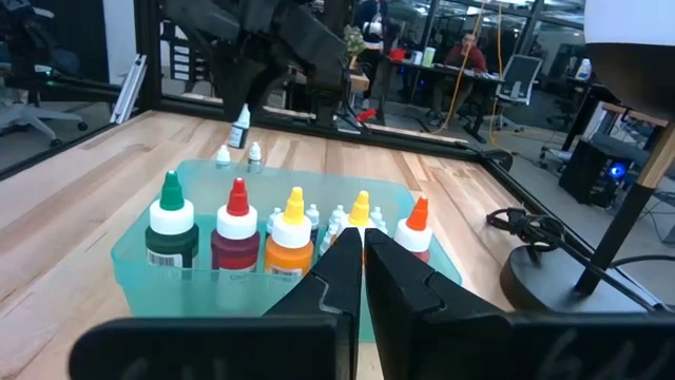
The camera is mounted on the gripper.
length the small bottle seen at <172, 232> please
a: 2.4 in
b: 5.2 in
a
